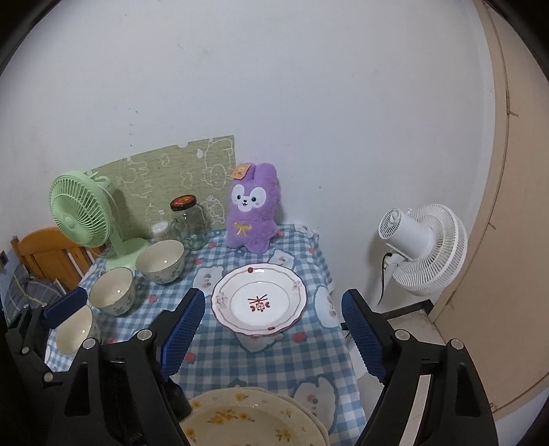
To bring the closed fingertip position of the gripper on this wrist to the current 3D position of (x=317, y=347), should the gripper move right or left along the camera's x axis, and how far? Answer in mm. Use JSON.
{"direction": "right", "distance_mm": 73}

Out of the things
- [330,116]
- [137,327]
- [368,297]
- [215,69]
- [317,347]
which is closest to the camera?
[317,347]

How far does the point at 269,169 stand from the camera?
500 mm

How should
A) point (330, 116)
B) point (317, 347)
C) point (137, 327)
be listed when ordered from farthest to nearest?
1. point (330, 116)
2. point (137, 327)
3. point (317, 347)

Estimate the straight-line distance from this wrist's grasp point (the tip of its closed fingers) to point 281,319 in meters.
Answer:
0.24

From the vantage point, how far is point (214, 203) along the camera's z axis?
0.59 meters

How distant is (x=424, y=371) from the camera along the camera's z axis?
0.06 metres

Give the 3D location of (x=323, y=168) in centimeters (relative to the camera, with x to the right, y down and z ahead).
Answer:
(14.1, -18.8, 56.0)

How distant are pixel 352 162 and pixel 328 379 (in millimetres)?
541

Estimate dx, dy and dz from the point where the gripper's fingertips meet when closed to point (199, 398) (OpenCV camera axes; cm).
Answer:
(-9.8, 18.0, 7.7)

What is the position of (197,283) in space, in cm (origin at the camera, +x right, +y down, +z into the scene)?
(-17.2, 10.8, 45.4)

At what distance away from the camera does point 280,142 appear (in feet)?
1.68

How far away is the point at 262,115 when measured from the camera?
47.1 cm

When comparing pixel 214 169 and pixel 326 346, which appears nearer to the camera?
pixel 326 346

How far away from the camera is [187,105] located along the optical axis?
43.3 centimetres

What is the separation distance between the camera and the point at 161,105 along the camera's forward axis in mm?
419

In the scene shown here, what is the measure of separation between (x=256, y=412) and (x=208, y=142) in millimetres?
574

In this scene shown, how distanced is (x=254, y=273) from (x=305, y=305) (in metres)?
0.14

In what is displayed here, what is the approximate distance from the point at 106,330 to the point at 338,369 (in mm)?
472

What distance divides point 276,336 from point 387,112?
63.6cm

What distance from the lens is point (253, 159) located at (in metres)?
0.53

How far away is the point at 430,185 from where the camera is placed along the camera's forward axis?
602 millimetres

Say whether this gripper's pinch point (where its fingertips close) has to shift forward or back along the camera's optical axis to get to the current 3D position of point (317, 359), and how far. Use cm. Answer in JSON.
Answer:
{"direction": "forward", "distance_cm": 16.2}

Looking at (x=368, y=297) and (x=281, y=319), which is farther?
(x=368, y=297)

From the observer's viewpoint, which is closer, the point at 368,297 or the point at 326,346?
the point at 326,346

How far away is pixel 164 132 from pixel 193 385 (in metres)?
0.58

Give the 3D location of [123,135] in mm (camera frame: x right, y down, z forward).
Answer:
(-426, -288, 441)
